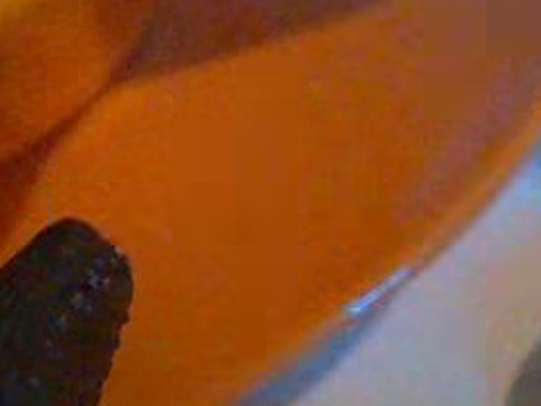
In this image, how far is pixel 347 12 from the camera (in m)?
0.137

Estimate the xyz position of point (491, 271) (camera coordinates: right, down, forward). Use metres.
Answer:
(0.031, 0.010, 0.112)

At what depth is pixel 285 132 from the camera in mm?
124

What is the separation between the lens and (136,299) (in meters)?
0.108

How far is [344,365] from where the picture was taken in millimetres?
105

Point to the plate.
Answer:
(318, 136)

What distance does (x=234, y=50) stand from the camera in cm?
13.9

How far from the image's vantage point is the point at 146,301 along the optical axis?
0.108m

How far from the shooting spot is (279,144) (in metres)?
0.123

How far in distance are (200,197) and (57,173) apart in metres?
0.026

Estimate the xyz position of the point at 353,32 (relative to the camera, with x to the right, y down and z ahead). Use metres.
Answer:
(0.014, -0.028, 0.133)

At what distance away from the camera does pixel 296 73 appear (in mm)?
132

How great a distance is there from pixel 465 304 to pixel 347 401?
0.021 meters
